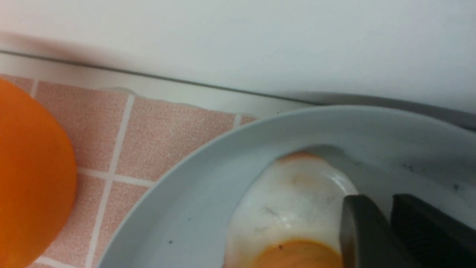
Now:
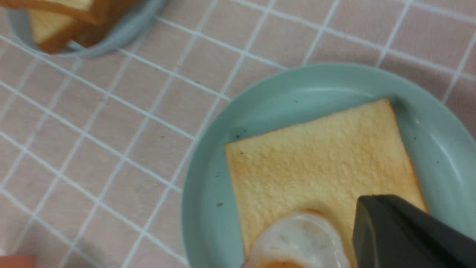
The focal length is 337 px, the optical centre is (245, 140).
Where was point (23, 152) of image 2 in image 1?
out of view
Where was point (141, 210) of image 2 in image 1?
out of view
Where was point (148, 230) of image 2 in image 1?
out of view
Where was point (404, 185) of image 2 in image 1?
out of view
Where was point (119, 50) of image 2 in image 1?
out of view
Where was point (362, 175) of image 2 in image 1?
out of view
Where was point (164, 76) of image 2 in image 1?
out of view
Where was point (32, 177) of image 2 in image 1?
out of view
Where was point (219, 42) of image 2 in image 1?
out of view
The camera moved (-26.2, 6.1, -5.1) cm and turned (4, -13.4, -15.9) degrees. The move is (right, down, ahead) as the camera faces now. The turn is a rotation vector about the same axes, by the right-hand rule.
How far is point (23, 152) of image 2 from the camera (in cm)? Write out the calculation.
In image 1: out of view, so can't triangulate
Depth by eye ≈ 30.7 cm
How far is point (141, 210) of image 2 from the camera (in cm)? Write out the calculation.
In image 1: out of view, so can't triangulate
Depth by eye ≈ 26.1 cm
